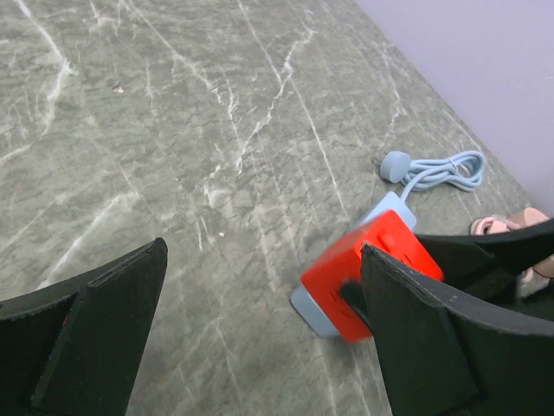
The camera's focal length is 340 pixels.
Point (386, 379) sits 0.113 m from the camera.
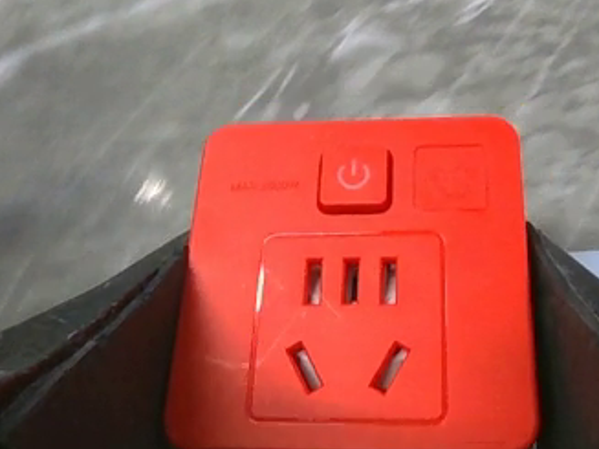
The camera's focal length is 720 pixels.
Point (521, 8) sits 0.251 m from the camera.
